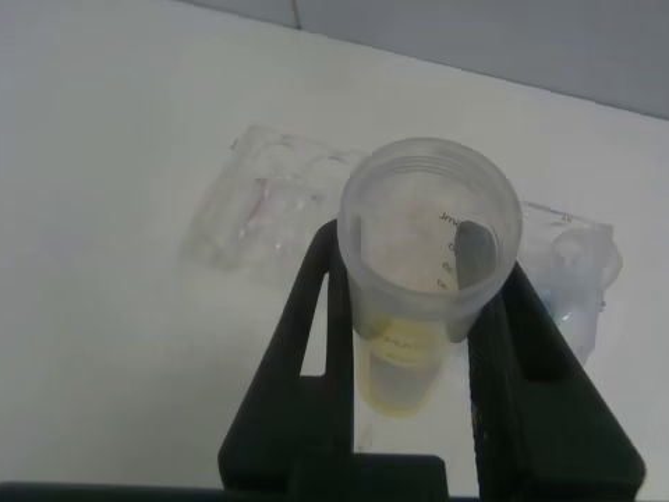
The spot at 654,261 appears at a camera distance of 31 cm.
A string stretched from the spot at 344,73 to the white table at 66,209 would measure 26 cm.
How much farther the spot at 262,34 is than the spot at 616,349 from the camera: 17 cm.
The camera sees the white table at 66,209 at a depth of 38 cm.
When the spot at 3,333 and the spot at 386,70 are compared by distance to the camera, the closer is the spot at 3,333.
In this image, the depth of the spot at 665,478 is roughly 25 cm.
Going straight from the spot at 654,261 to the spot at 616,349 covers 8 cm.
